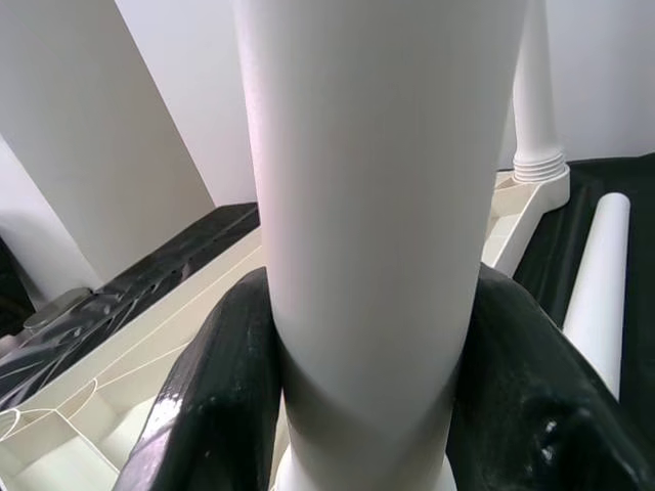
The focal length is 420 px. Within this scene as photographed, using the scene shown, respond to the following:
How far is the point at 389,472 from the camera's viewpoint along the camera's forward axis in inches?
2.70

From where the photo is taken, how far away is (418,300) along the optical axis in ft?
0.19

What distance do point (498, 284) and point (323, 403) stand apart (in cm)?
3.5

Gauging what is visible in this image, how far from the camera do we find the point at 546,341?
0.190 ft

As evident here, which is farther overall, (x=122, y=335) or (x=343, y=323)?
(x=122, y=335)

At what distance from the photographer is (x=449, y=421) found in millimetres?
70

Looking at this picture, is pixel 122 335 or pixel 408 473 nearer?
pixel 408 473

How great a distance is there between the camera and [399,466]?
6.8 cm

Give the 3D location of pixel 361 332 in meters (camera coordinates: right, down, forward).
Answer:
(0.005, 0.013, 0.058)

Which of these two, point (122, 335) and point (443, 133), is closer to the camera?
point (443, 133)

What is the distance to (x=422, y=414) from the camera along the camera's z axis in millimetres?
65

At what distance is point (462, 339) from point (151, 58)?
3.004 feet

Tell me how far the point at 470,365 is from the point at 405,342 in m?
0.01

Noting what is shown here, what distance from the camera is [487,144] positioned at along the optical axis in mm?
56

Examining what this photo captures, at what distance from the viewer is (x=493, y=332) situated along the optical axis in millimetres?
61

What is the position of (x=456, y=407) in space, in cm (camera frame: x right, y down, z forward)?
(2.2, 2.9, 6.9)

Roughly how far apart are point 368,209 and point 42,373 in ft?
1.95

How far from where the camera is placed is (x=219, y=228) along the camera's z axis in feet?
2.56

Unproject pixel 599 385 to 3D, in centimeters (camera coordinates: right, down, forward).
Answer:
(3.8, 2.1, 5.7)

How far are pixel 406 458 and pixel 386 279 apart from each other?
0.111 ft
